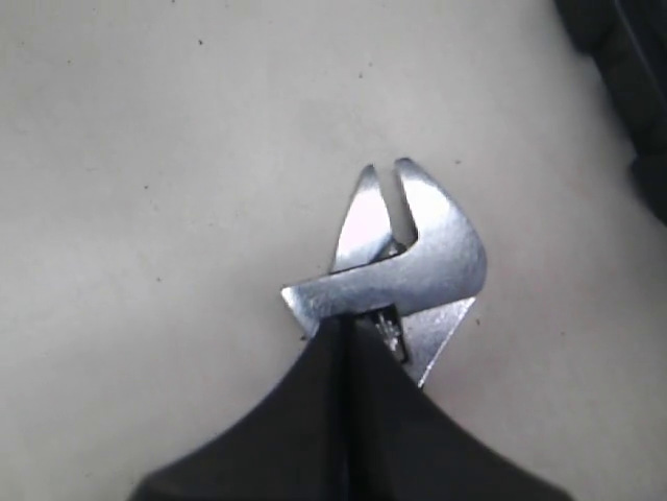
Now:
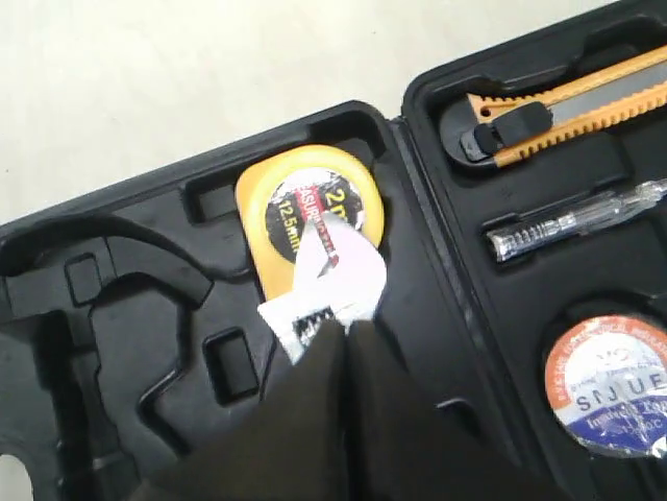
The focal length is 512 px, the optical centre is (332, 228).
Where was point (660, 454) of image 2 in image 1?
out of view
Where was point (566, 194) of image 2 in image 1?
out of view
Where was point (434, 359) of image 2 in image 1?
out of view
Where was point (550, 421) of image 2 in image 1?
out of view
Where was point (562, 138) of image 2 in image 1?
out of view
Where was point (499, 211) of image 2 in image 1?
out of view
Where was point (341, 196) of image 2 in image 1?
out of view
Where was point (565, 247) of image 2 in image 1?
out of view
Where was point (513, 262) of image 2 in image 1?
out of view
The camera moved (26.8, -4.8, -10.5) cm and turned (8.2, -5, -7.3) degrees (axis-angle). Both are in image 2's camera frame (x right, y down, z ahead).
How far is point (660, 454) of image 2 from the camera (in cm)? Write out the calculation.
Same point in image 1: out of view, so can't triangulate
Depth by eye ≈ 19.1 cm
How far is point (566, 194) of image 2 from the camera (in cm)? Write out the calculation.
Same point in image 1: out of view, so can't triangulate
Depth by eye ≈ 21.5 cm
